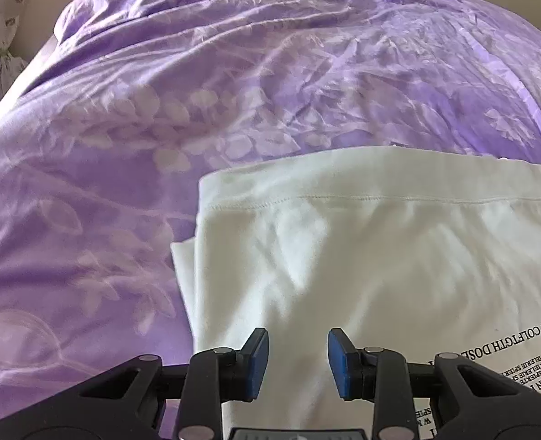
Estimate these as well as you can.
Question: Tell me the distance between the camera and point (471, 323). (Unit: cm) Tell me briefly.
Answer: 20.2 centimetres.

Question: Tell me the distance between the camera and point (365, 208). (Unit: cm) Tell me briefly.
Answer: 26.2 centimetres.

Question: Tell me the distance between the camera and point (180, 167). (Unit: cm) Tell me briefly.
Answer: 29.2 centimetres.

Question: Tell me the distance between the camera and point (366, 356). (Unit: cm) Tell me briefly.
Answer: 9.9 centimetres.

